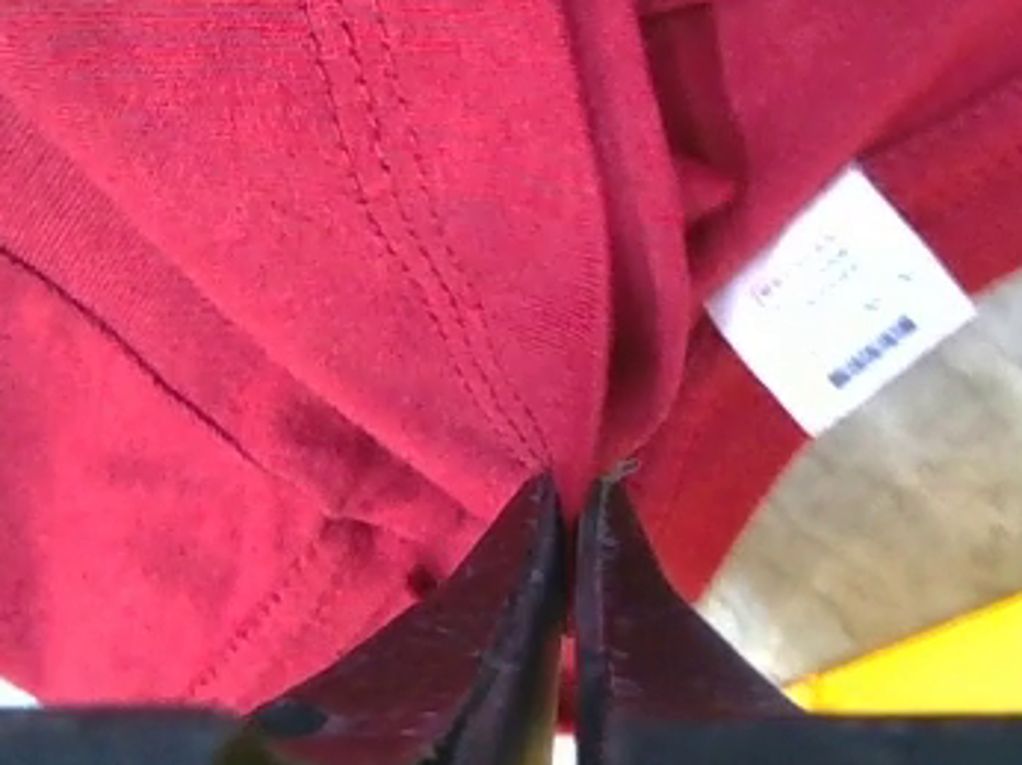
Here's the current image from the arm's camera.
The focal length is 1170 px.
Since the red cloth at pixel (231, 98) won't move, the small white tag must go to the left in the image to meet it.
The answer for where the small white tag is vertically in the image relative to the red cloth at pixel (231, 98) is down.
